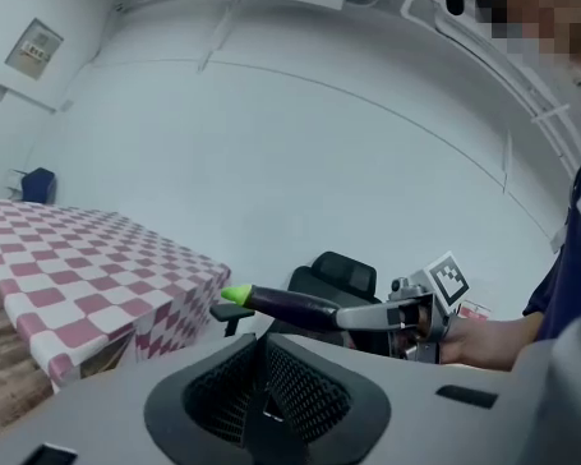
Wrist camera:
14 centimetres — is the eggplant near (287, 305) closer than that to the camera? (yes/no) No
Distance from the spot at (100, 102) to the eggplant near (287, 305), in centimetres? 239.8
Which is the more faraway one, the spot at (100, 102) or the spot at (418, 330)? spot at (100, 102)
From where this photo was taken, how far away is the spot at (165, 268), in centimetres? 69.3
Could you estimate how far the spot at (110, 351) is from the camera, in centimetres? 27.0
